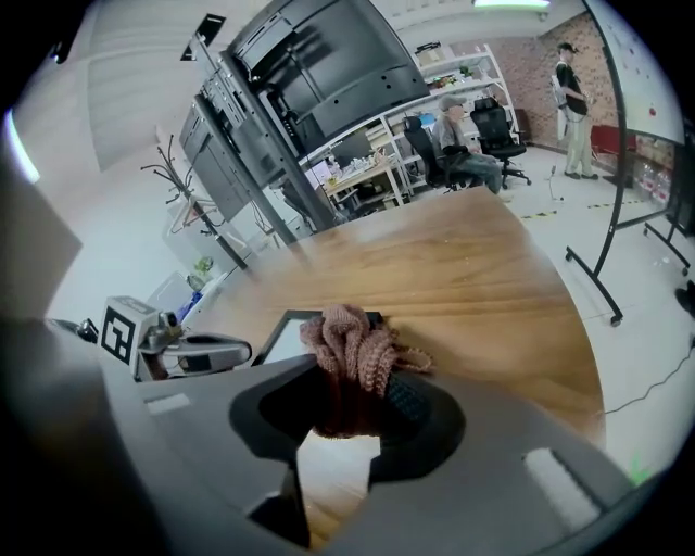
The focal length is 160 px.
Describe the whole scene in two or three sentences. A wide fisheye view shows a bright indoor workspace with a large wooden table in front of the camera. Behind it are big dark screens on stands, white shelves, a desk and black office chairs, with one person seated and another standing. A whiteboard on a wheeled frame is on the right, near a brick-patterned wall.
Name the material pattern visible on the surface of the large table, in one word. Woodgrain
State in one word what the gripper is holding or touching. Cloth
Would you say the point at (236, 365) lies more than 4 in from where the camera is? Return JSON. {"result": true}
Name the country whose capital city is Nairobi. Kenya
Please report the distance between the lens and the spot at (354, 346). In inches, please. Return JSON. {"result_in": 3.3}
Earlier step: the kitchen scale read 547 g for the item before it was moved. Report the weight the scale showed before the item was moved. 547 g
